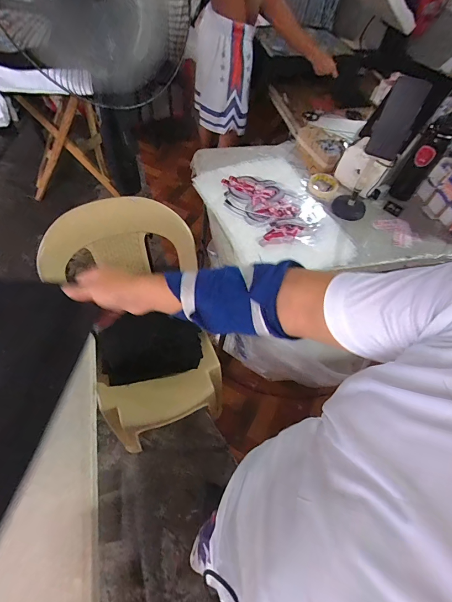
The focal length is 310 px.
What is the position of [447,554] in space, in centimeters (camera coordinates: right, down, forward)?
(11.1, 12.7, 15.7)

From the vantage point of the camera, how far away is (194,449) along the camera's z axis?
4.539 ft

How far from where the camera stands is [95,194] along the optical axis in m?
2.36

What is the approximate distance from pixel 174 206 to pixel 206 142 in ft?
1.67

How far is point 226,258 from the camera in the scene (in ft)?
3.05

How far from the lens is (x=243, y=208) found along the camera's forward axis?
1040 mm

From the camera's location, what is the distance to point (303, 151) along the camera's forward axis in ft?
3.90

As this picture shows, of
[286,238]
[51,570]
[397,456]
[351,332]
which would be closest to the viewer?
[397,456]

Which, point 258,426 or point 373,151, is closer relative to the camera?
point 373,151

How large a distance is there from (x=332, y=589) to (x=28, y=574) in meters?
0.57

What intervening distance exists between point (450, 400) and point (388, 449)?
2.13 inches

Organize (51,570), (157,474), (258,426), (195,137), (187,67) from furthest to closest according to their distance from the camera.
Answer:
(195,137), (187,67), (258,426), (157,474), (51,570)

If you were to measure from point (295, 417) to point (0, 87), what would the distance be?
1.99 metres

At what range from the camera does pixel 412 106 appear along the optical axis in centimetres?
84.1

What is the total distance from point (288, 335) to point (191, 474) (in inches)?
46.88

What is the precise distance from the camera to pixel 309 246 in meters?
0.97

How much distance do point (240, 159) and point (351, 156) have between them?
1.297 feet

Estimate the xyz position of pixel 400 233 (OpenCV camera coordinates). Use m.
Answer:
(0.572, -0.222, 1.029)

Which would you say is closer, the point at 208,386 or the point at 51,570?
the point at 51,570

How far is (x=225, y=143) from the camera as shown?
180.3 centimetres

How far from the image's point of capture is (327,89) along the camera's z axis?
1.54 metres

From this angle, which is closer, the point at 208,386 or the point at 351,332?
the point at 351,332

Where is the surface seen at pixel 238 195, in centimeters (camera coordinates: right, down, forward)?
(4.4, -35.9, 107.0)
